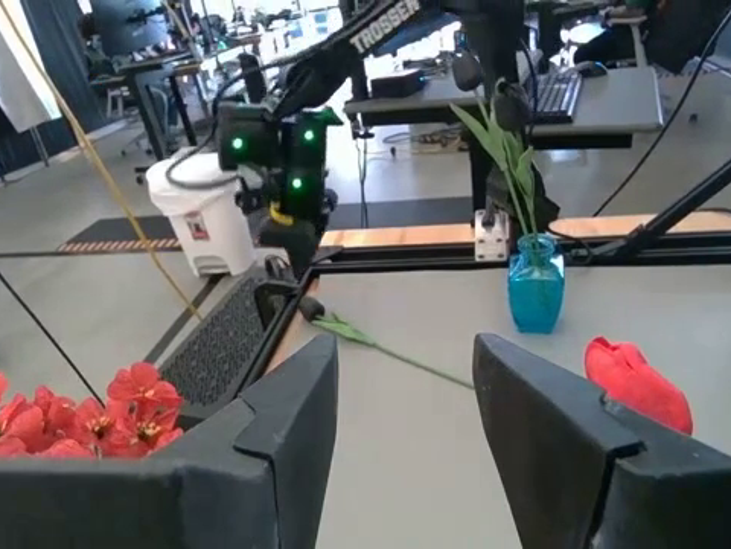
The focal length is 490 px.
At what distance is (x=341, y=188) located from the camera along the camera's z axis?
11.237ft

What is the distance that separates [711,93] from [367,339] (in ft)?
14.734

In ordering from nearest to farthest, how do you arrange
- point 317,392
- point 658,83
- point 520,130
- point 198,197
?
1. point 317,392
2. point 520,130
3. point 658,83
4. point 198,197

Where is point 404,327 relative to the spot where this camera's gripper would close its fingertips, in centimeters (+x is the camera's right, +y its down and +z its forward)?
(4.6, 5.5, 59.6)

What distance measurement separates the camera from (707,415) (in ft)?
1.655

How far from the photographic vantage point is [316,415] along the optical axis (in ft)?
0.261

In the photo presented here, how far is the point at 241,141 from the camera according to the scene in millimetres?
564

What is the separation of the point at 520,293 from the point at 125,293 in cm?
250.0

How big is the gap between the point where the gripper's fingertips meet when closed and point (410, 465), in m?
0.438

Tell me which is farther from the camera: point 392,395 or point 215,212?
point 215,212

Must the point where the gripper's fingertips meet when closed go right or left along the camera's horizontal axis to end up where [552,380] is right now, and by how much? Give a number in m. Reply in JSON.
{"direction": "right", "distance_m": 0.021}

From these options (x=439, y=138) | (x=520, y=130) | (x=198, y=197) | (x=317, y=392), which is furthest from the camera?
(x=439, y=138)

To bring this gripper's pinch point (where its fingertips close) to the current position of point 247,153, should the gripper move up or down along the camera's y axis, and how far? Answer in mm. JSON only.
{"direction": "up", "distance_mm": 161}

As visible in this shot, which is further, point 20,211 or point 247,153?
point 20,211

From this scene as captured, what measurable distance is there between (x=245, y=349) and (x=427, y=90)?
82.4cm

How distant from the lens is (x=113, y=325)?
2.385m

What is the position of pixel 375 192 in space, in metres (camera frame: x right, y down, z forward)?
(0.064, -0.542, 3.291)

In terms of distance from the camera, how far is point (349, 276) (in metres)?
0.838

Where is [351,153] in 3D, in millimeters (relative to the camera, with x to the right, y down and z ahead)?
(-119, -982, 4009)

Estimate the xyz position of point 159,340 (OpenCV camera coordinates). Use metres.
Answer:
(-0.941, 0.301, 2.228)

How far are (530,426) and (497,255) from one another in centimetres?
73.8

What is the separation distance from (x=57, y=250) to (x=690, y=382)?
367.5 cm

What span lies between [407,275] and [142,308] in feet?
6.781

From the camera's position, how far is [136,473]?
0.115 ft

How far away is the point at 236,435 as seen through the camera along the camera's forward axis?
0.063m

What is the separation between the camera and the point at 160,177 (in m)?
2.383

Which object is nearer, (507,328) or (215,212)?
(507,328)
